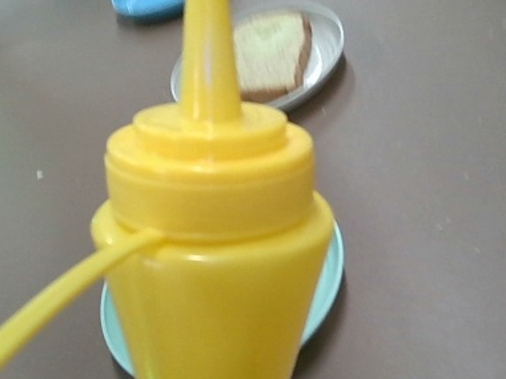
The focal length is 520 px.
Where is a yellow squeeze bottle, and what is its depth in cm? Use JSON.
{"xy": [209, 169], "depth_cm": 7.8}
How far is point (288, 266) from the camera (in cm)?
8.3
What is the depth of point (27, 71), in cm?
78.3
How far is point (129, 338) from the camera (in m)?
0.095
